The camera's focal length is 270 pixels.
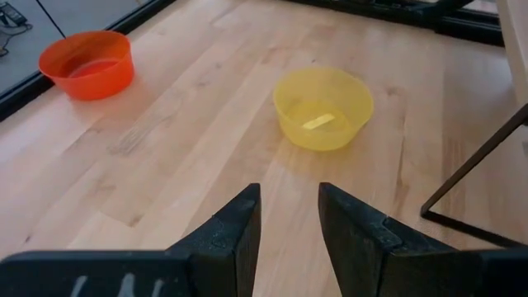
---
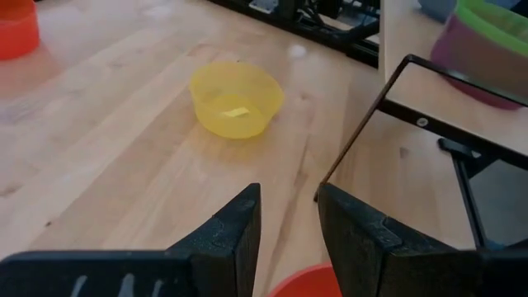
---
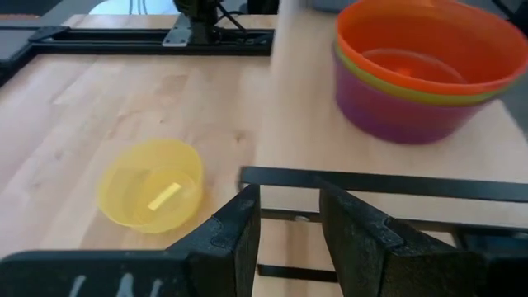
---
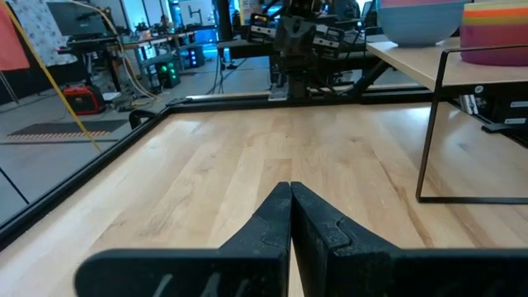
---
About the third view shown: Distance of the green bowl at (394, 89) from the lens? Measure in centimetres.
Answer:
15.1 cm
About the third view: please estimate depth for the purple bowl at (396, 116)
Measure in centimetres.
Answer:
16.6 cm
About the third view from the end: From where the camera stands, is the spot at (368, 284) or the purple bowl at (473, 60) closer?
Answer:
the spot at (368, 284)
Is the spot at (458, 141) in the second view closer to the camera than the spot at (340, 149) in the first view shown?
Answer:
yep
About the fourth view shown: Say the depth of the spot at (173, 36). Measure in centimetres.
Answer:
440.9 cm
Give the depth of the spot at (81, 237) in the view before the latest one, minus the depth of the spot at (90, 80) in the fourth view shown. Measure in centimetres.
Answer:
-344.3 cm
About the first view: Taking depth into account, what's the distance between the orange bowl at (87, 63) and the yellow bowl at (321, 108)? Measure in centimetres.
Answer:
36.6 cm
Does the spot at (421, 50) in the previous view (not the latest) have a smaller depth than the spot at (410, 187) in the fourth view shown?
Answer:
yep
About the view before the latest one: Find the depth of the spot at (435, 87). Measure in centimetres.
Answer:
14.2 cm
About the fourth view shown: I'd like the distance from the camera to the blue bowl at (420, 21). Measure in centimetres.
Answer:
45.4 cm
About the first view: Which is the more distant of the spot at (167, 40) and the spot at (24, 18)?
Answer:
the spot at (24, 18)
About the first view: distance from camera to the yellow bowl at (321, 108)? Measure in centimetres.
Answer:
36.4 cm
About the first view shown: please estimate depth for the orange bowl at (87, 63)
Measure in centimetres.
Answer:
41.3 cm
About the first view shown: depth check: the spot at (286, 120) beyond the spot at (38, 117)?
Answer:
nope
